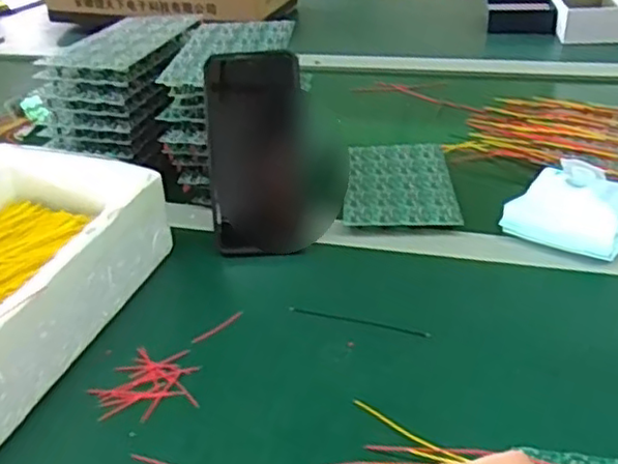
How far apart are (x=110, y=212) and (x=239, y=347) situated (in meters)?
0.141

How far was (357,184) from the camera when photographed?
67.3cm

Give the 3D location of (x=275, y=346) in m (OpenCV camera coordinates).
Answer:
(-0.024, 0.083, 0.500)

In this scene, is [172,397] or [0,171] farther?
[0,171]

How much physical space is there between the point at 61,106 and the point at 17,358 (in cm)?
31.8

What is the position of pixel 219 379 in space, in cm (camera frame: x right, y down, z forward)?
(-6.1, 10.2, 47.6)

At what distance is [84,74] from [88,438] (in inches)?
14.41

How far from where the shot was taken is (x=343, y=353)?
49.5 cm

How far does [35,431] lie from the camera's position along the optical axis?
452 millimetres

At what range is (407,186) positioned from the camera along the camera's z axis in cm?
67.1

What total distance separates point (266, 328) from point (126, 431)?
4.95 inches

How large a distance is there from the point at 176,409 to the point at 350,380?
0.388ft

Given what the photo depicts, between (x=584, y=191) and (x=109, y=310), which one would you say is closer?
(x=109, y=310)

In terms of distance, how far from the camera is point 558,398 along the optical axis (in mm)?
461

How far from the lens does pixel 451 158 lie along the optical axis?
0.739 m

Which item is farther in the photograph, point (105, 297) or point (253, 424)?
point (105, 297)

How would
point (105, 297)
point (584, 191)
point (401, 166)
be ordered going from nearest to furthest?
point (105, 297) → point (584, 191) → point (401, 166)

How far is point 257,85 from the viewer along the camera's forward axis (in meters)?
0.571

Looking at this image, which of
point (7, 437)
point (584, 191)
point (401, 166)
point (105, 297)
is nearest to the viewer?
point (7, 437)

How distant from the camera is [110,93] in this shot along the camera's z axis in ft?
2.142

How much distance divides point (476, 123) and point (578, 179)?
226 millimetres

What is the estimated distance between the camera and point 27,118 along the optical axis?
86.6cm

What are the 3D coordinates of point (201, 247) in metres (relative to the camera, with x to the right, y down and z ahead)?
(-0.096, 0.013, 0.616)
